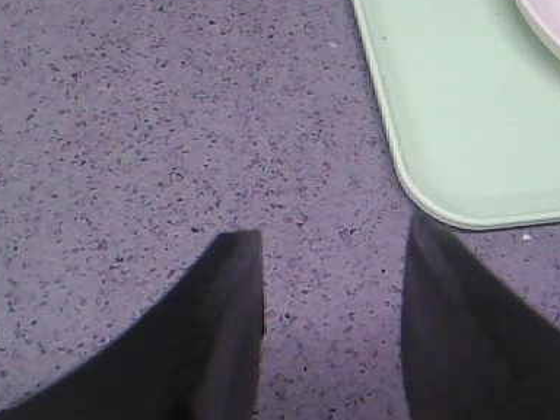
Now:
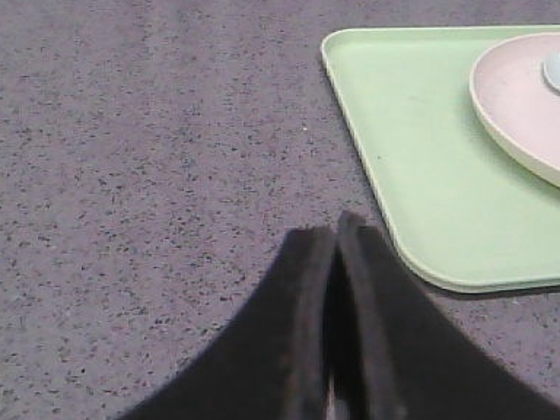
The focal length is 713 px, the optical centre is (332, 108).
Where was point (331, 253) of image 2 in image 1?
on the gripper
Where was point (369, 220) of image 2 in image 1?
[367, 124]
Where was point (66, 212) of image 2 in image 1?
[12, 110]
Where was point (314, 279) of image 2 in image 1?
on the gripper
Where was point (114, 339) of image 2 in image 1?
[68, 281]
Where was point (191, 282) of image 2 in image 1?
[158, 207]
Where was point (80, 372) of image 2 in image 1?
[31, 324]
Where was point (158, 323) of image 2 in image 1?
[119, 261]
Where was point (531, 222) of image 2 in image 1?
[556, 129]
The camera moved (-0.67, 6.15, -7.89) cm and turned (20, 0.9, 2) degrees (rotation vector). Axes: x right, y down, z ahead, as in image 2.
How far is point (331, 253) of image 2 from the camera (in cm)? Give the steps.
In image 1: it moves with the camera, so can't triangulate
Estimated depth ≈ 10.9 cm
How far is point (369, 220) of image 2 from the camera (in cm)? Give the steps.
In image 1: (367, 124)
Lens distortion: small
With the camera's turn undone = (367, 124) rotated by (-20, -0.9, -2) degrees = (363, 384)
Shift in y = 384 - 220 = 164 px
Pixels from centre = 384 - 108 = 276 px
Depth = (focal length × move down - pixels from centre × move ahead) / shift = (713 × 6.15 - 276 × (-7.89)) / 164 = (4384.95 - (-2177.64)) / 164 = 6562.59 / 164 = 40.0 cm
